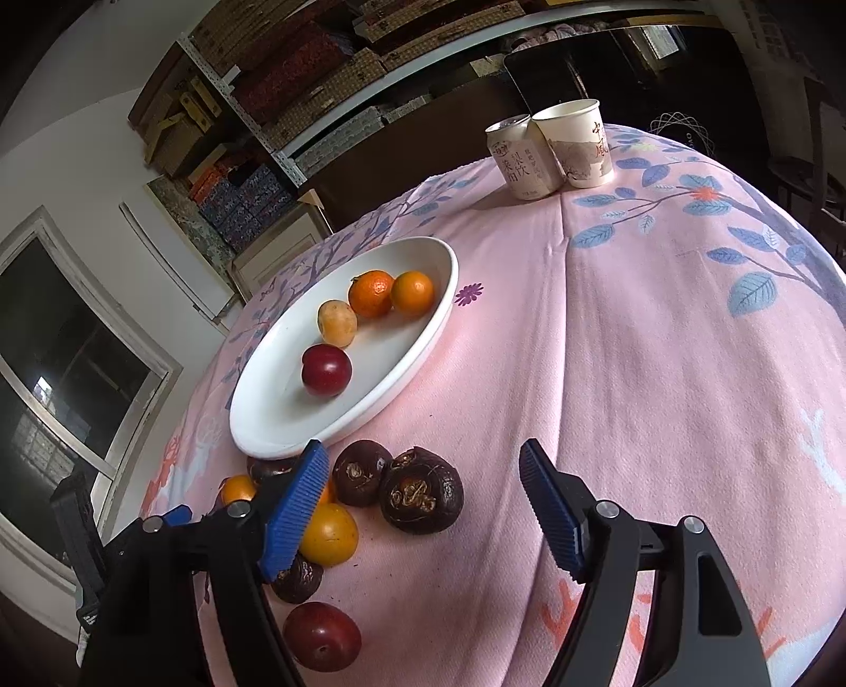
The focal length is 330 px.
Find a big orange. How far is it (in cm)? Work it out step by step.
Location: (368, 296)
Edges: (367, 317), (372, 270)
Apparent size = √((372 - 367)² + (317 - 270)²) = 47 px
Physical size ≈ 4.3 cm
Distance = focal length · physical size / apparent size = 330 · 4.3 / 47 = 30.2 cm
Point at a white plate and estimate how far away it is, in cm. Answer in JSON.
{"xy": [274, 416], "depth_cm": 28.2}
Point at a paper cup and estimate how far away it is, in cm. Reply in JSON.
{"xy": [574, 130], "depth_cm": 21.9}
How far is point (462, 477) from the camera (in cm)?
16.1
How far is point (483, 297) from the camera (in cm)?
24.6
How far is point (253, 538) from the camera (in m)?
0.063
